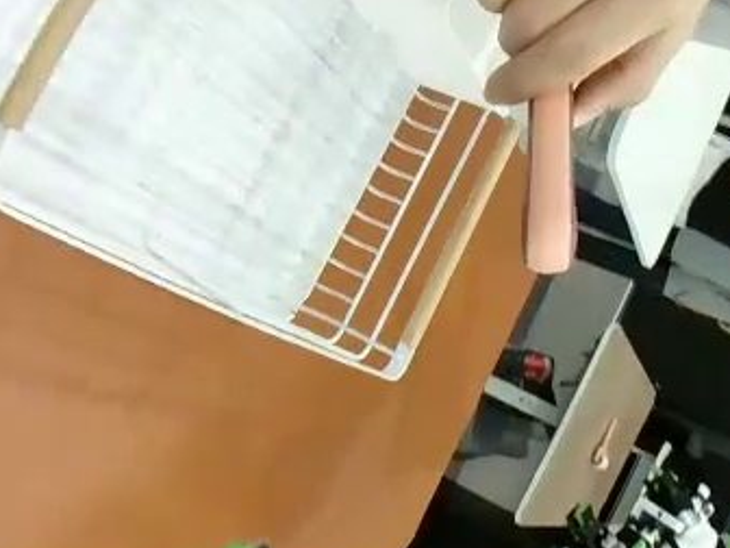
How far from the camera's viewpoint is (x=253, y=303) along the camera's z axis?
26.73 inches

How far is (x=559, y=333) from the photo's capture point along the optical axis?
133.95 inches

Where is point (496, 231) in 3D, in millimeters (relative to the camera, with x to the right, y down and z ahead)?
(172, -57, 1027)

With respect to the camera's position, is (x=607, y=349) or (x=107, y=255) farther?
(x=607, y=349)

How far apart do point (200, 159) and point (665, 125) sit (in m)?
1.037

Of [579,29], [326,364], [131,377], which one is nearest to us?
[579,29]

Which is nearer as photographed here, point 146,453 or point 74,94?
point 74,94

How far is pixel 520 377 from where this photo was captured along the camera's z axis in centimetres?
256.4

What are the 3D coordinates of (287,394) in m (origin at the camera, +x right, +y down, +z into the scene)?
(-0.077, 0.117, 0.768)

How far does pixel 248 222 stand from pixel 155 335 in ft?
0.391

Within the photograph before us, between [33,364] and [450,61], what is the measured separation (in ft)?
1.224

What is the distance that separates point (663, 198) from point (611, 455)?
141.4cm

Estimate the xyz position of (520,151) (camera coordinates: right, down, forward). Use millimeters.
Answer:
(199, -162, 1004)

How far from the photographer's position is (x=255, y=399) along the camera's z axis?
0.730 m

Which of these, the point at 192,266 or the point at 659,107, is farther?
the point at 659,107

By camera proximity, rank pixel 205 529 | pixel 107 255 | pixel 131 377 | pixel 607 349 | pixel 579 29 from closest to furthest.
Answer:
pixel 579 29, pixel 107 255, pixel 131 377, pixel 205 529, pixel 607 349

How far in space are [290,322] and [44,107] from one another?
341mm

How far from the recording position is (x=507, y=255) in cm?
108.2

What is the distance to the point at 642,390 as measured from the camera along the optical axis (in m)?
2.706

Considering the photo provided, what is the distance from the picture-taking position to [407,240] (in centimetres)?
84.4

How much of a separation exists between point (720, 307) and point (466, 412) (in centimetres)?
204.5

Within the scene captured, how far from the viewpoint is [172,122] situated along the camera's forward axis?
54.0 cm

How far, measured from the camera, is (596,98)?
0.330 meters
